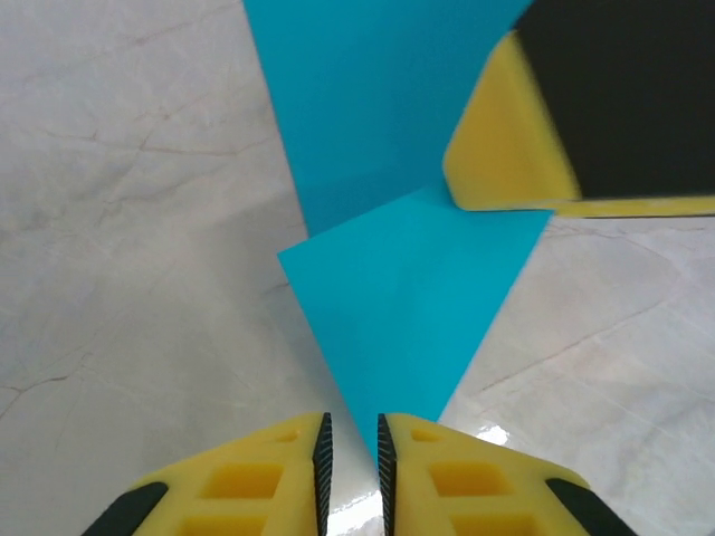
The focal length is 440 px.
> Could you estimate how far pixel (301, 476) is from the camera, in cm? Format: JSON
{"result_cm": 6.4}
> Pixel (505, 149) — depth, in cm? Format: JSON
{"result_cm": 9.1}
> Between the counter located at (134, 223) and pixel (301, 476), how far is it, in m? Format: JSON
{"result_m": 0.109}
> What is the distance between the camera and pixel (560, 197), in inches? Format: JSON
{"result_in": 3.2}
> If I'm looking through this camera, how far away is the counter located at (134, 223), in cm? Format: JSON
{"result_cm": 14.1}
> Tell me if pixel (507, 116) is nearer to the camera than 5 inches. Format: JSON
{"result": true}
